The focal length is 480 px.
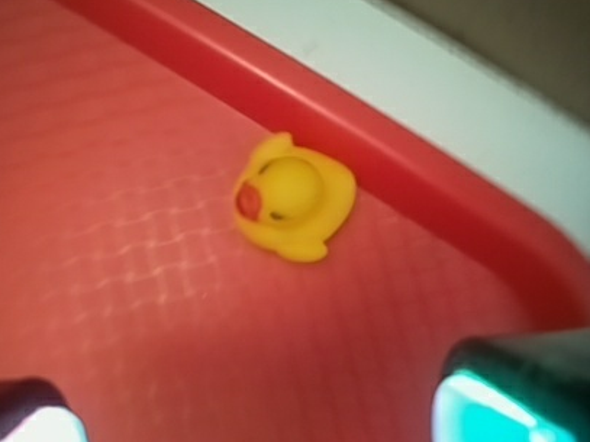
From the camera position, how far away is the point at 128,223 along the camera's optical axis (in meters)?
0.133

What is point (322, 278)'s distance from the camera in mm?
137

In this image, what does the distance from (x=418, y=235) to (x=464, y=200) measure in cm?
1.8

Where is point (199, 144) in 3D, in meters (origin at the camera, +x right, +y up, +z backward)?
(-0.028, 0.022, -0.139)

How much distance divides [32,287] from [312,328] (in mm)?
79

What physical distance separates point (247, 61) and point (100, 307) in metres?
0.079

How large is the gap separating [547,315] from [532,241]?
2.3 cm

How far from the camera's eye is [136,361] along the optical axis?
0.128m

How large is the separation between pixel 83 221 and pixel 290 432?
0.273ft

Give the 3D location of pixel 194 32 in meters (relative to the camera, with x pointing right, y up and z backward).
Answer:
(-0.027, 0.051, -0.130)

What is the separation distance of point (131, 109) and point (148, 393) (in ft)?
0.267

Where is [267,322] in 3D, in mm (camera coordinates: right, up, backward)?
(-8, -28, -133)

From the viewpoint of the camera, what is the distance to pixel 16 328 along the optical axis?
12.6cm

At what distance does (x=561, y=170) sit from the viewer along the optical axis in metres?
0.151

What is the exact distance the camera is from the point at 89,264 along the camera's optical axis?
130 mm

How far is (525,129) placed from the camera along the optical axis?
5.98 inches

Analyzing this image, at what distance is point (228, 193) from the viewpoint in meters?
0.138

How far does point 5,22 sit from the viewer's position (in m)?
0.137
